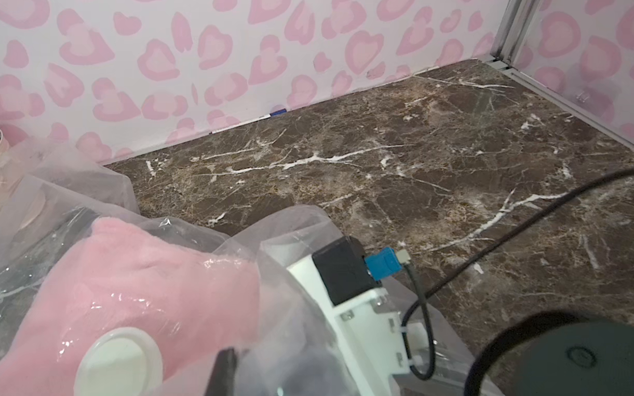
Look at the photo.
pixel (39, 72) distance from viewpoint (centimeters):
41.2
sensor-to-pixel (228, 181) distance (centimeters):
49.5
less depth (pixel (564, 330) vs pixel (274, 189)):
pixel (564, 330)
pixel (546, 205) distance from viewpoint (centimeters):
49.3
real distance pixel (228, 181) to pixel (459, 146) (centimeters):
33.6
real distance pixel (274, 189) to pixel (546, 205) (centimeters):
32.8
